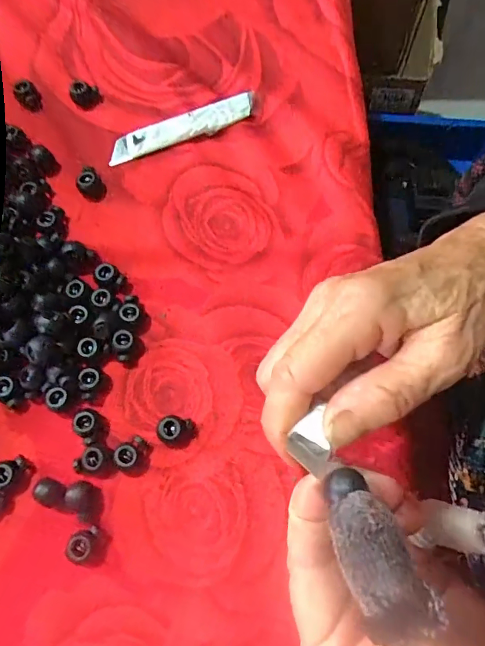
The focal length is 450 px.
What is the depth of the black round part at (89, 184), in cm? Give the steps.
Endpoints: (82, 169), (103, 198)
True span ~ 2.3 cm
Apparent span = sqrt((103 - 82)**2 + (198 - 169)**2) = 36 px
Depth = focal length * true span / apparent span = 450 * 2.3 / 36 = 28.8 cm
